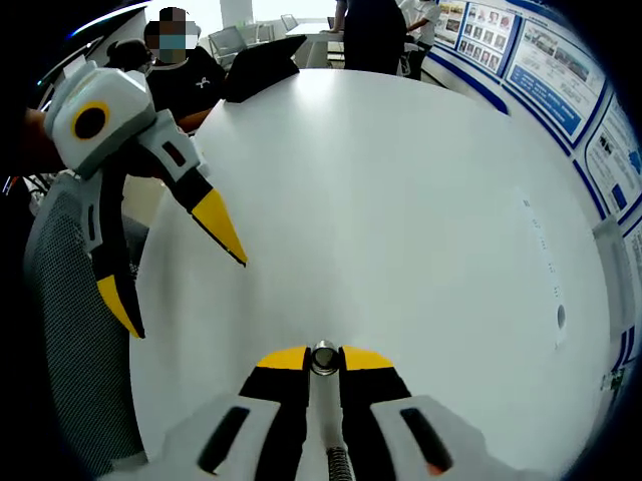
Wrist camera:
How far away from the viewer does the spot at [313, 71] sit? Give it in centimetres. 42.1 centimetres
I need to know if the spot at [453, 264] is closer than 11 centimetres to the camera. No
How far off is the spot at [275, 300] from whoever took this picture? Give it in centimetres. 17.4 centimetres
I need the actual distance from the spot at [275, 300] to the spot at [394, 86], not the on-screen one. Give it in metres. 0.539 metres
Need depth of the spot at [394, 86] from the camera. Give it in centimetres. 39.1 centimetres
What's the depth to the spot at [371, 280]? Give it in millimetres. 184 millimetres
